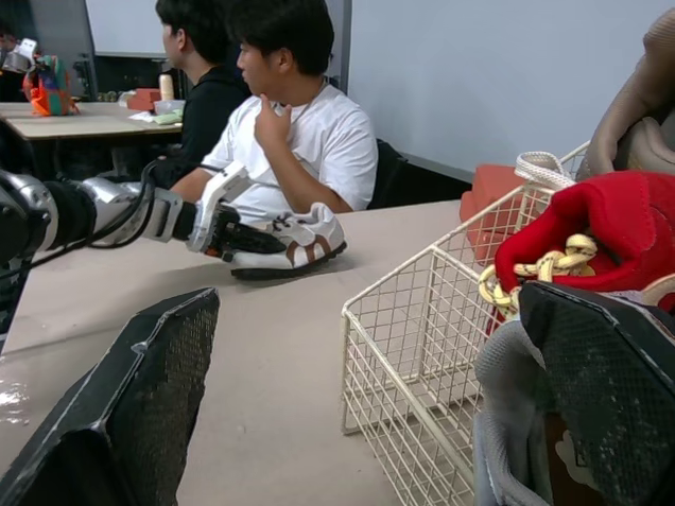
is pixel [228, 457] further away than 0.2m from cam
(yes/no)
Yes
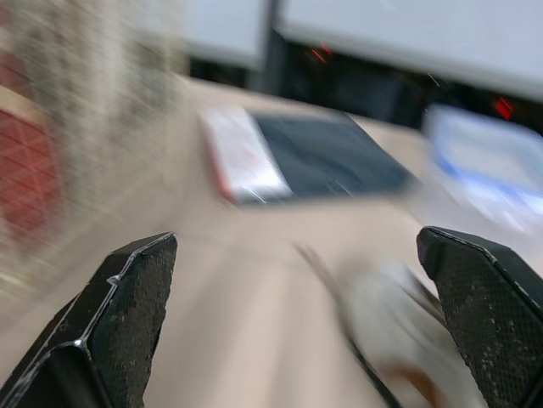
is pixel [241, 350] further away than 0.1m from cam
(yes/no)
Yes
